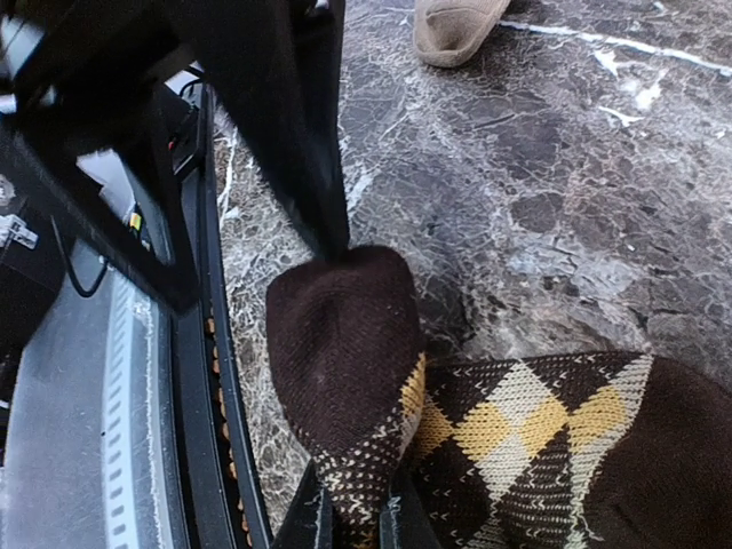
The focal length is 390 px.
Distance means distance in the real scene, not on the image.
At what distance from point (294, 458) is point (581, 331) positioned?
0.097m

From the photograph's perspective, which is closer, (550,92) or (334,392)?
(334,392)

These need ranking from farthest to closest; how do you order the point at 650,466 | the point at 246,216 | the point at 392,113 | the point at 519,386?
the point at 246,216
the point at 392,113
the point at 519,386
the point at 650,466

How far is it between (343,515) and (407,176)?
124mm

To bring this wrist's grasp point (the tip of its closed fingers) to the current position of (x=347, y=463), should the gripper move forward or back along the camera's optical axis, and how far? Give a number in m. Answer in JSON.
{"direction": "back", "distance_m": 0.021}

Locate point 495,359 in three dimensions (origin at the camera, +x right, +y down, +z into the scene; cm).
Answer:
(3.8, 2.3, 10.1)

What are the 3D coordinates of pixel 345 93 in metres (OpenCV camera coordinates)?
(-0.006, -0.109, 0.217)

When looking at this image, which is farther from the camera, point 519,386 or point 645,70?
point 645,70

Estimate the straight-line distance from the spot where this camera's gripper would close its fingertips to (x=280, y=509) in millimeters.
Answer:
42

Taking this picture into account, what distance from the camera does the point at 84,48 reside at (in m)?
0.064

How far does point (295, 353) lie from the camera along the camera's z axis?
87mm

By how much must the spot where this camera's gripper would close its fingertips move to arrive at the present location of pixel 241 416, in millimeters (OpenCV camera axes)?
(-45, 4, 50)

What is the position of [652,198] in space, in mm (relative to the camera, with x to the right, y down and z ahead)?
(88, -23, 92)

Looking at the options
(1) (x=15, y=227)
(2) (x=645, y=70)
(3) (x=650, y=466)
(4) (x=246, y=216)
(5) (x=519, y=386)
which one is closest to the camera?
(3) (x=650, y=466)

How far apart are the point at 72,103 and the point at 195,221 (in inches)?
6.66

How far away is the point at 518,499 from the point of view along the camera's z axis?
0.247 ft

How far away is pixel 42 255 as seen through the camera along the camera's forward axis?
0.413 m

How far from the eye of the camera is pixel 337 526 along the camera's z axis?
0.064 meters

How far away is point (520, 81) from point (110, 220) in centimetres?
16.0

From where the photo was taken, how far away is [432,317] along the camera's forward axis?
0.118 metres

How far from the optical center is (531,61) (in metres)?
0.145

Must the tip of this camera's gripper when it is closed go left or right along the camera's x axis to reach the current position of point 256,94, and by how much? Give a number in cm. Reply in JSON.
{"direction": "left", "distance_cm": 1.8}

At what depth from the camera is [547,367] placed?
86 millimetres

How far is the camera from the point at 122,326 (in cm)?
23.9

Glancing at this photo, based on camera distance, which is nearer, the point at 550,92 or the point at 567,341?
the point at 567,341

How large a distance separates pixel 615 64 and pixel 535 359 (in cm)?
12.5
